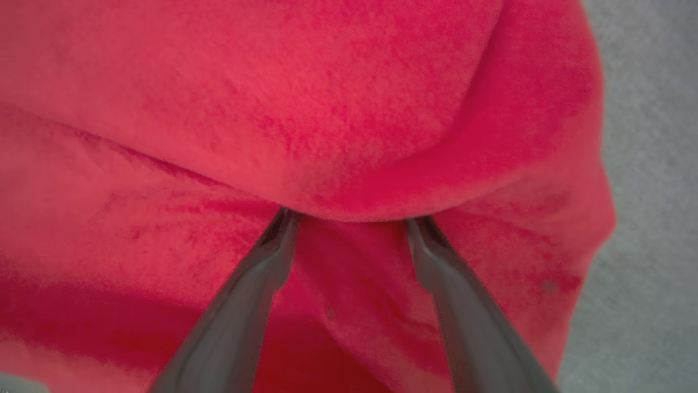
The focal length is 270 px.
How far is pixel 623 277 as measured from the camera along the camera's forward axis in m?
0.108

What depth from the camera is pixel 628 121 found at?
9.5 cm

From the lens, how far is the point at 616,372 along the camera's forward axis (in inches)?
4.71

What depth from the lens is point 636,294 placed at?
11.0cm

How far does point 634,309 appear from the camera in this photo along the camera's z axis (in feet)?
0.366

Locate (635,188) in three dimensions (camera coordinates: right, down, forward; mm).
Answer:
(115, -2, 100)

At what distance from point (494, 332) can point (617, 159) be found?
3.60 inches

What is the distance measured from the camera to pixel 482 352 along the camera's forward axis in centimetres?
5.7

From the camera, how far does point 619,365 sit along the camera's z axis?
11.9 centimetres

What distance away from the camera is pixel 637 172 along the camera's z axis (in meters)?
0.099

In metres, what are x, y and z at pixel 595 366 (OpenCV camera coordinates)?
(0.118, 0.083, 0.118)

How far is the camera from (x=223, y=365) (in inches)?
2.22

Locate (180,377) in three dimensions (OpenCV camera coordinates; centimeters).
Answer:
(-3.3, 3.7, 5.1)
